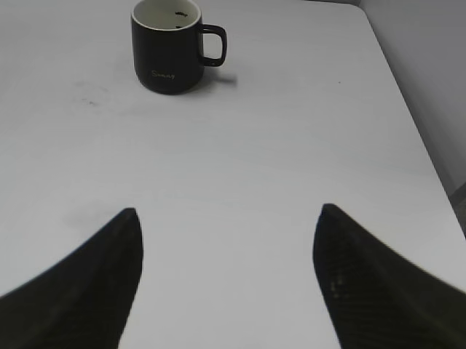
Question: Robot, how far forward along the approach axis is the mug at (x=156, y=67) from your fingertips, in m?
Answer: 0.327 m more.

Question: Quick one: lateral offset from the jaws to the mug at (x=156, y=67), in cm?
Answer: 8.1 cm to the left, more or less.

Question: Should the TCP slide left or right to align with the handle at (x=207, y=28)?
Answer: Left!

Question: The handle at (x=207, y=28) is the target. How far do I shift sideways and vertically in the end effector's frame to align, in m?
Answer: Move 0.020 m to the left and 0.041 m up.

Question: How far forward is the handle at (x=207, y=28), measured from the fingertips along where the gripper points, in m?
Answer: Estimated 0.343 m.

